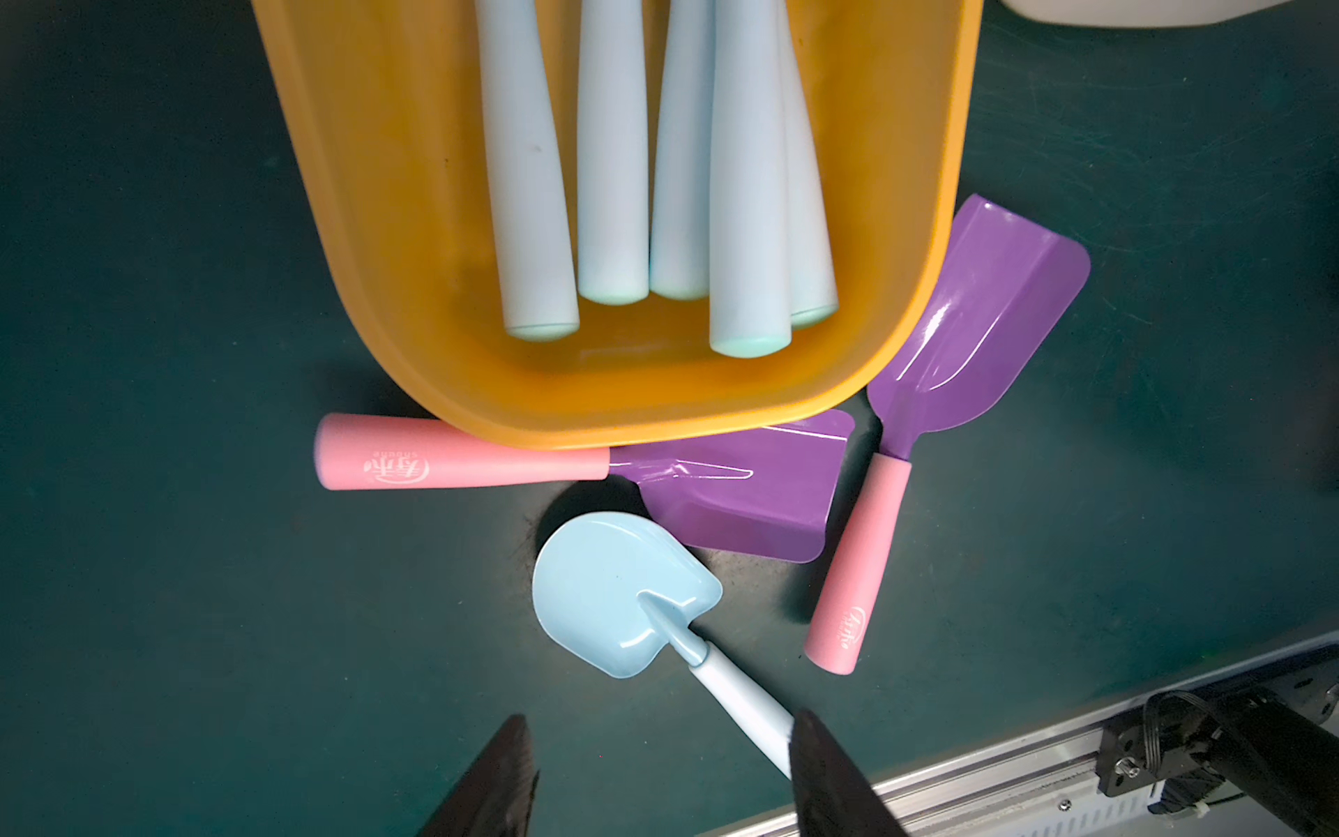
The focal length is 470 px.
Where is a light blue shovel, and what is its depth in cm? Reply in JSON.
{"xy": [625, 588], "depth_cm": 22.0}
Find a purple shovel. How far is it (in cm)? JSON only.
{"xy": [1015, 271], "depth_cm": 19.5}
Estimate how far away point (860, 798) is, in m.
0.07
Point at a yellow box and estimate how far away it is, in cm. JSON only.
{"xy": [374, 65], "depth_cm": 13.3}
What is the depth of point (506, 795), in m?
0.08
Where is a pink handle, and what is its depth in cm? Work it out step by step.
Location: (853, 582)
Edges: (825, 669), (891, 457)
Apparent span = √((891 - 825)² + (669 - 457)²) = 222 px
Physical span ≈ 10.4 cm
Depth = focal length × physical span / apparent span = 470 × 10.4 / 222 = 22.0 cm
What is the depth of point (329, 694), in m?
0.23
